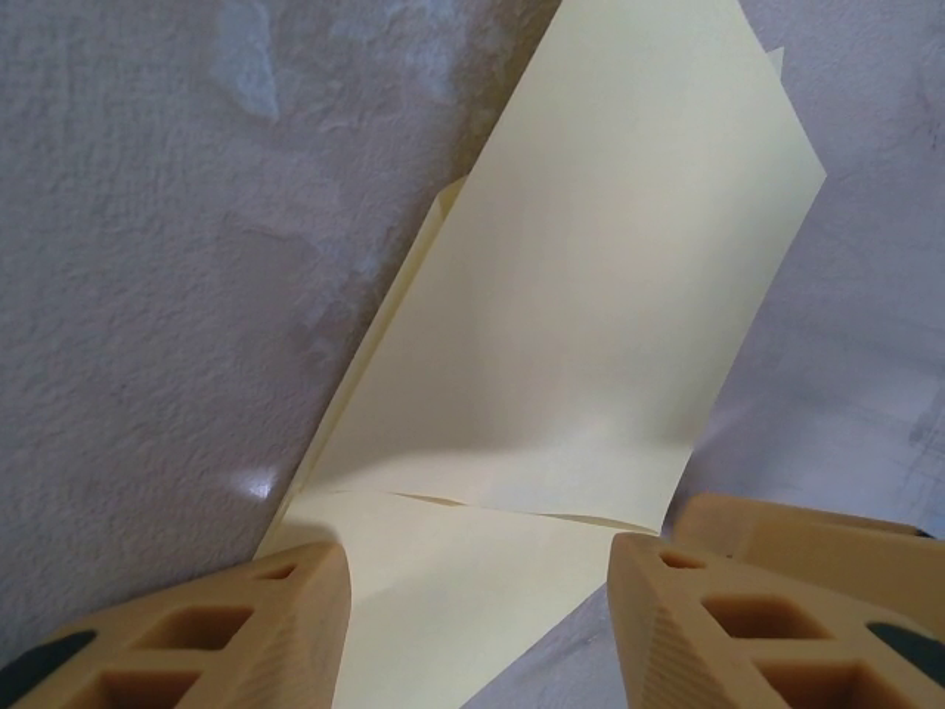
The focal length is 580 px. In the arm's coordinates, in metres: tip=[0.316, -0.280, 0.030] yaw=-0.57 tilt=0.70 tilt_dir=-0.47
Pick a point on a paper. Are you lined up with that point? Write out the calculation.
Paper: pixel (550, 365)
Going straight down, the gripper lands at: (428, 524)
Gap right in the image: about 0.028 m
Gap up in the image: about 0.024 m
Image right, in the arm's axes = (cos(yaw), sin(yaw)) = (cos(-0.57), sin(-0.57)) = (0.842, -0.540)
Image up, in the arm's axes = (-sin(yaw), cos(yaw)) = (0.540, 0.842)
Move = gap right * image right + gap up * image up = 0.028 * (0.842, -0.540) + 0.024 * (0.540, 0.842) = (0.037, 0.005) m
New position = tip + move = (0.316, -0.280) + (0.037, 0.005) = (0.353, -0.275) m
Distance to move = sqrt(0.037^2 + 0.005^2) = 0.037 m
Lined up (within 0.02 m)? 0.037 >= 0.02, so no
